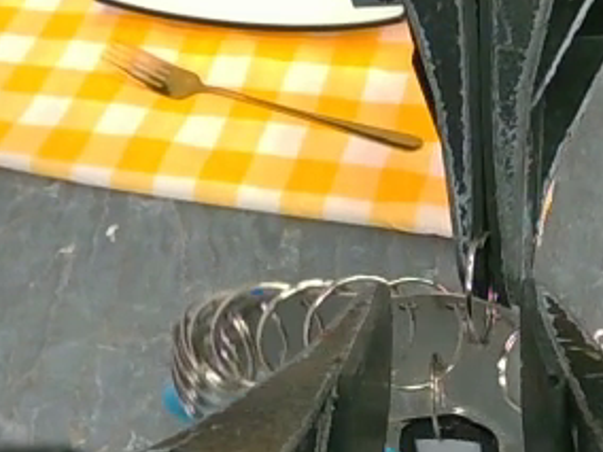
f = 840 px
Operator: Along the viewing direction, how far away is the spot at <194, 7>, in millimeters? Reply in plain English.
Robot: The spot at <194, 7> lies at roughly 564 mm from the camera.
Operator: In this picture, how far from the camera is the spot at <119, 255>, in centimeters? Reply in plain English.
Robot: From the lens, the spot at <119, 255> is about 48.8 cm away.
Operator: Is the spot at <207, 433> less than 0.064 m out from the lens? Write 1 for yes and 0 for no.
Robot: 0
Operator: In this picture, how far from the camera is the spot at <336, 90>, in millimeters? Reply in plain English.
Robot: Measured from the camera, the spot at <336, 90> is 519 mm away.
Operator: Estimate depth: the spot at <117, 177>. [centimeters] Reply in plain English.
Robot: The z-distance from the camera to the spot at <117, 177> is 51.1 cm.
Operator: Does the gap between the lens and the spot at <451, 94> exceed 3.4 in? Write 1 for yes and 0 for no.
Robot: 1
